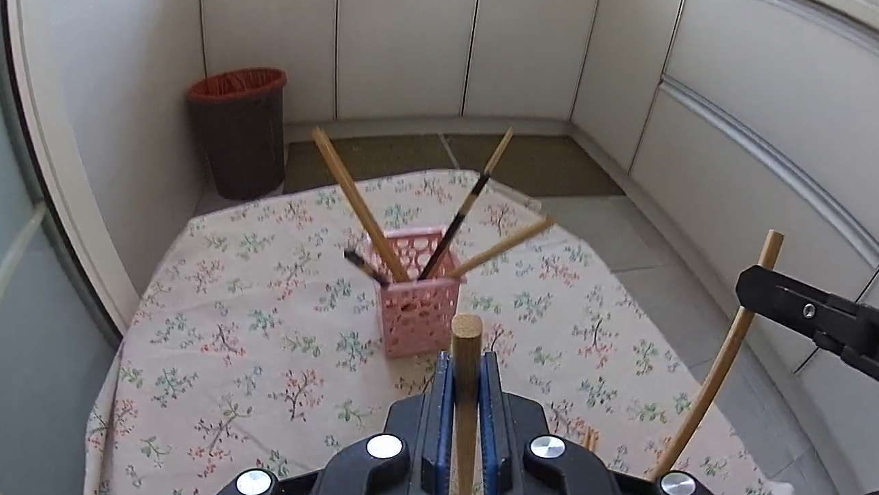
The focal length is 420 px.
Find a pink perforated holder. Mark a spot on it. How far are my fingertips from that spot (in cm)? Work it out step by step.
Where the fingertips would meet: at (469, 372), depth ≈ 13.1 cm
Pink perforated holder: at (414, 310), depth ≈ 36.4 cm
Ahead = object depth − fingertip depth = 36.4 − 13.1 = 23.3 cm
Right of the fingertips ≈ -4.8 cm
Down from the fingertips ≈ 0.7 cm
Distance = √(ahead² + right² + down²) = √(23.3² + (-4.8)² + 0.7²) = 23.8 cm
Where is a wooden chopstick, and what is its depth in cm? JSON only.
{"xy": [327, 150], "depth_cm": 34.7}
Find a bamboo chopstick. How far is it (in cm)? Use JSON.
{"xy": [773, 240], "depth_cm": 14.6}
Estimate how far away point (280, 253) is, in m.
0.48
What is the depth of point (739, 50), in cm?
68.1
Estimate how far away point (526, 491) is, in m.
0.07
